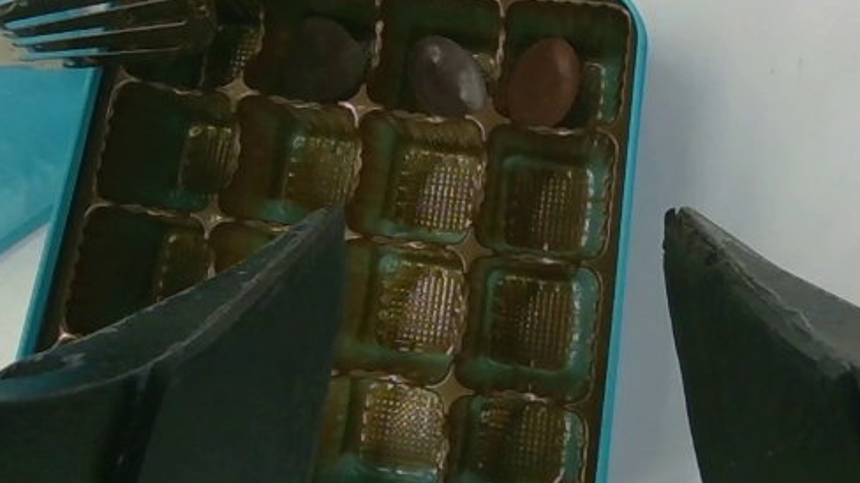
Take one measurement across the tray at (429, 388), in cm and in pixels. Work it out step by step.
True span ≈ 17.5 cm
Edge pixels: (62, 225), (620, 278)
Span in the image = √((620 - 62)² + (278 - 225)²) = 561 px
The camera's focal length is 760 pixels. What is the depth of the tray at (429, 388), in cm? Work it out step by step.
Depth = focal length × true span / span in the image = 760 × 17.5 / 561 = 23.7 cm
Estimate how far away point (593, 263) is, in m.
0.240
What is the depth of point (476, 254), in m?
0.248
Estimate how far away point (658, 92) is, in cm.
29.8
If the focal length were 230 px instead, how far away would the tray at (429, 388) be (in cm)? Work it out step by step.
Depth = focal length × true span / span in the image = 230 × 17.5 / 561 = 7.2 cm
